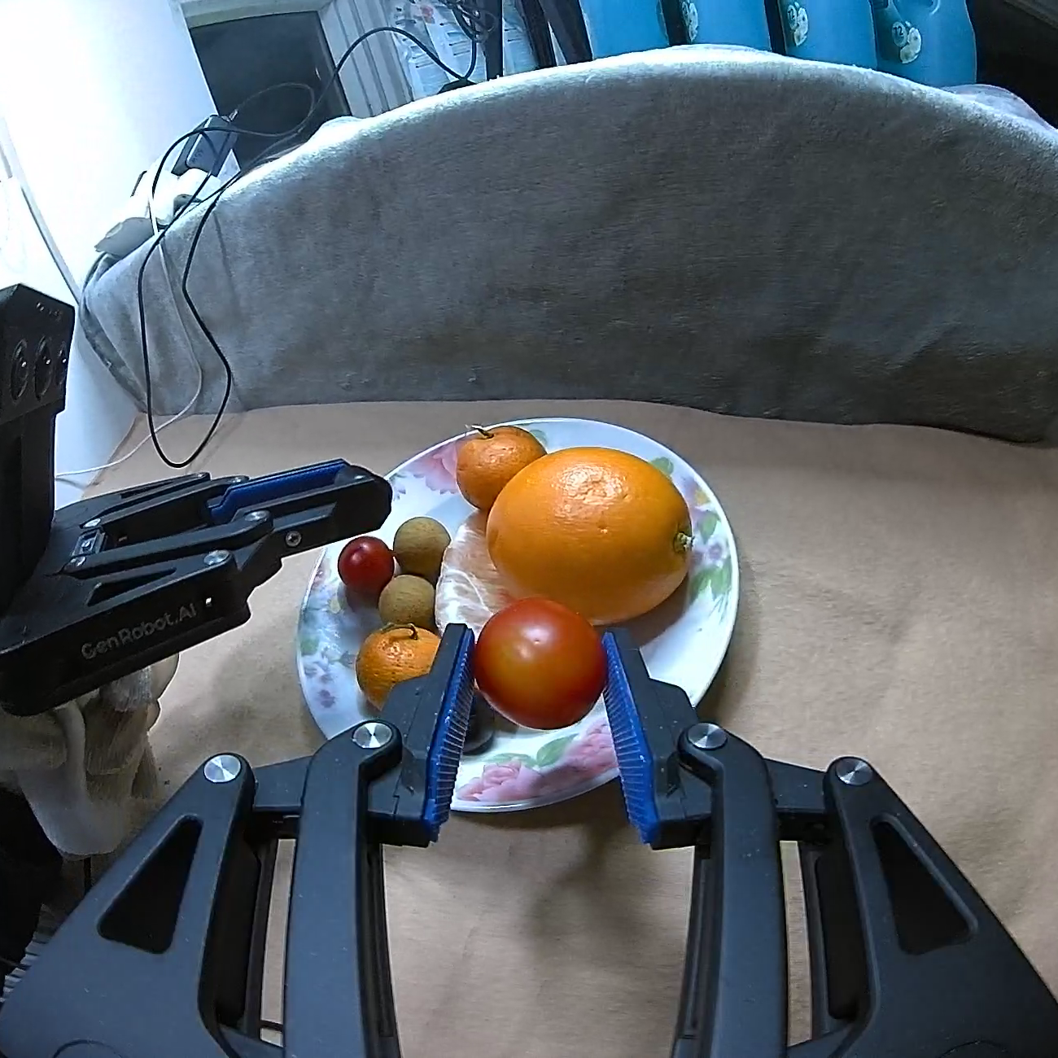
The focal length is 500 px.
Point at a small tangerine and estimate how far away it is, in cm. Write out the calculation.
Location: (496, 464)
Edges: (459, 491), (521, 427)
Size in the image = √((521 − 459)² + (491 − 427)²) = 89 px
Actual size ≈ 3.9 cm
Depth = focal length × actual size ÷ size in the image = 500 × 3.9 ÷ 89 = 21.9 cm
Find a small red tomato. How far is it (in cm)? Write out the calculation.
Location: (365, 561)
Edges: (349, 592), (381, 540)
Size in the image = √((381 − 349)² + (592 − 540)²) = 61 px
Actual size ≈ 2.6 cm
Depth = focal length × actual size ÷ size in the image = 500 × 2.6 ÷ 61 = 21.3 cm
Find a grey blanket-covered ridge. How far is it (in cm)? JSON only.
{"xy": [652, 243], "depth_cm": 20.1}
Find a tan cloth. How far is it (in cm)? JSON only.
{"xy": [894, 587], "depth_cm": 16.8}
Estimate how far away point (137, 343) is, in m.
0.367
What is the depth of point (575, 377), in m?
0.281
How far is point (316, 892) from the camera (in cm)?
4.3
